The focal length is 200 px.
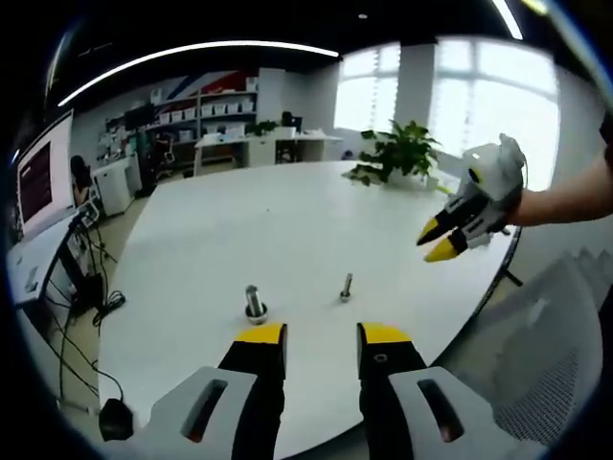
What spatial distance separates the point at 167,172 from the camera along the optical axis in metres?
3.303

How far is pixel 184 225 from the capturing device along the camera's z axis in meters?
0.520

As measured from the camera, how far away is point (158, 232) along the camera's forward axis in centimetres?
47.3

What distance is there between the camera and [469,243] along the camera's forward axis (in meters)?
0.210

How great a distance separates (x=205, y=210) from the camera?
24.03 inches

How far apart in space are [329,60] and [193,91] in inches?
134.58

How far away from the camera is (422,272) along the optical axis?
425 millimetres

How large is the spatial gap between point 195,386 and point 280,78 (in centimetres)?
588.2

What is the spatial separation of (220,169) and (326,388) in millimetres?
4148

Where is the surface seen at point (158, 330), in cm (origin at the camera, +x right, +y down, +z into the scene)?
(-27.5, 16.5, 23.4)

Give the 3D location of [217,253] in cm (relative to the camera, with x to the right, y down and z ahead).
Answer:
(-23.6, 4.6, 42.9)

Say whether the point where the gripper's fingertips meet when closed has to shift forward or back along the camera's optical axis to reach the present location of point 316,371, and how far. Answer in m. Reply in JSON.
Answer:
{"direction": "forward", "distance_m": 0.109}

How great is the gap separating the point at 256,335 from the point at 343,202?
0.678 meters

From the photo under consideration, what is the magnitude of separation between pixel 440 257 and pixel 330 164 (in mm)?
1156

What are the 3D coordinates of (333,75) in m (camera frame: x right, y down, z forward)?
(0.317, -3.494, 3.466)

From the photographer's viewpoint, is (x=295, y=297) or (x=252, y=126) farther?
(x=252, y=126)

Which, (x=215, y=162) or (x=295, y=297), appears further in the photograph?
(x=215, y=162)

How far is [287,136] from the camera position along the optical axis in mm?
2908

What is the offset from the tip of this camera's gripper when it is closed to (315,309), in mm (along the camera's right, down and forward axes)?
(-4, 78, 206)

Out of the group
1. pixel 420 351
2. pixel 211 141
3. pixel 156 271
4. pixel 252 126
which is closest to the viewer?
pixel 420 351

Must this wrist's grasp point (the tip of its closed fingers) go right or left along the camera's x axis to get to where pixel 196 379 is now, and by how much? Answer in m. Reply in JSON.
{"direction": "left", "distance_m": 0.041}

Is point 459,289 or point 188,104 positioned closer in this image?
point 459,289

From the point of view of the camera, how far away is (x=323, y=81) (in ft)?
12.481

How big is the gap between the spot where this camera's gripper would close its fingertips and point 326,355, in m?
0.184

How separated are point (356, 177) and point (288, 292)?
28.53 inches

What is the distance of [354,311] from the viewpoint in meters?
0.329

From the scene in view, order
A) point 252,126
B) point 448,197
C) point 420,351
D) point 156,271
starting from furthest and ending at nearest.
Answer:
point 252,126 → point 448,197 → point 156,271 → point 420,351
